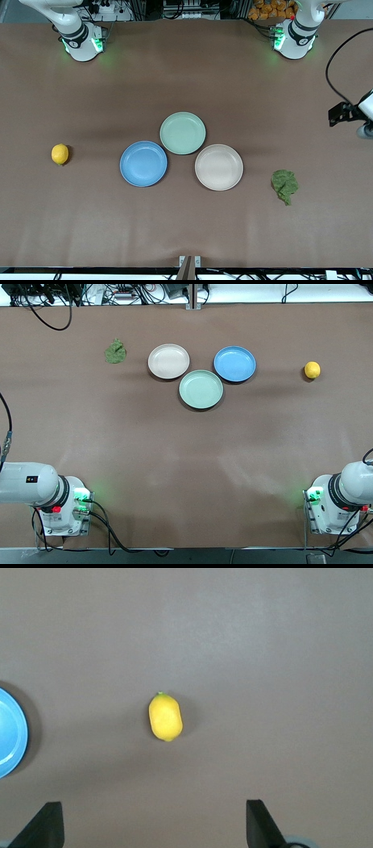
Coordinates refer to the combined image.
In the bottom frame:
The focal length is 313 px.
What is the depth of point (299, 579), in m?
0.591
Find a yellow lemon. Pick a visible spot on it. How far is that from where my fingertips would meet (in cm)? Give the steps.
Where the fingertips would meet: pixel (155, 804), depth ≈ 16.4 cm
Yellow lemon: pixel (165, 717), depth ≈ 55.6 cm
Forward = object depth - fingertip depth = 55.6 - 16.4 = 39.2 cm
Right of the fingertips ≈ -0.8 cm
Down from the fingertips ≈ -1.3 cm
Distance = √(forward² + right² + down²) = √(39.2² + (-0.8)² + (-1.3)²) = 39.2 cm
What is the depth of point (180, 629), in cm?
60.0
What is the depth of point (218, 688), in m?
0.608
